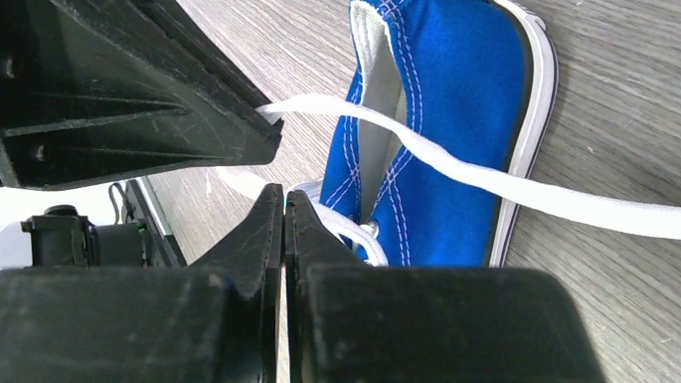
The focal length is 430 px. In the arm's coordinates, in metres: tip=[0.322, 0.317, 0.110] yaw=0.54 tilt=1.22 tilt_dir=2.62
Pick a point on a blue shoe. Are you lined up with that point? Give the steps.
Blue shoe: pixel (456, 72)
Going straight down, the gripper lands at: (357, 192)
Error right in the image ≈ 0.038 m
Error up in the image ≈ 0.042 m
Image right, in the arm's axes = (cos(yaw), sin(yaw)) = (cos(0.54), sin(0.54)) = (0.858, 0.514)
Image up, in the arm's axes = (-sin(yaw), cos(yaw)) = (-0.514, 0.858)
Move = error right · image right + error up · image up = 0.038 · (0.858, 0.514) + 0.042 · (-0.514, 0.858) = (0.011, 0.056) m
Target = tip + move = (0.322, 0.317) + (0.011, 0.056) = (0.333, 0.373) m
Length of the move = √(0.011² + 0.056²) = 0.057 m
Lined up (within 0.02 m)? 0.057 ≥ 0.02, so no
